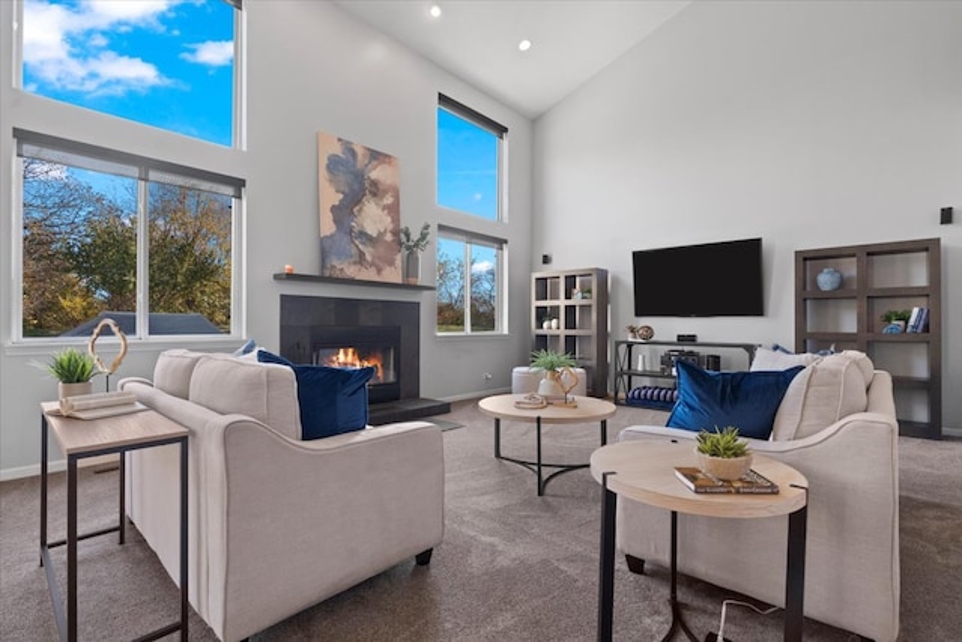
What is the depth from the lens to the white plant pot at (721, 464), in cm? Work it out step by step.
Edge pixels: (697, 462), (752, 462)
Physical span across the line of sight ~ 14.5 cm
Span in the image = 752 - 697 = 55 px
Focal length ~ 490 px
Distance from the camera = focal length * physical span / span in the image = 490 * 14.5 / 55 = 129.2 cm
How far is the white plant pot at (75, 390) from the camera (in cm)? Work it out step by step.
Edge pixels: (57, 390), (92, 389)
Physical span across the line of sight ~ 13.5 cm
Span in the image = sqrt((92 - 57)**2 + (390 - 389)**2) = 35 px
Distance from the camera = focal length * physical span / span in the image = 490 * 13.5 / 35 = 189.0 cm
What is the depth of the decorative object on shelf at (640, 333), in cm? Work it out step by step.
Edge pixels: (626, 333), (654, 332)
Physical span across the line of sight ~ 34.8 cm
Span in the image = sqrt((654 - 626)**2 + (333 - 332)**2) = 28 px
Distance from the camera = focal length * physical span / span in the image = 490 * 34.8 / 28 = 609.0 cm
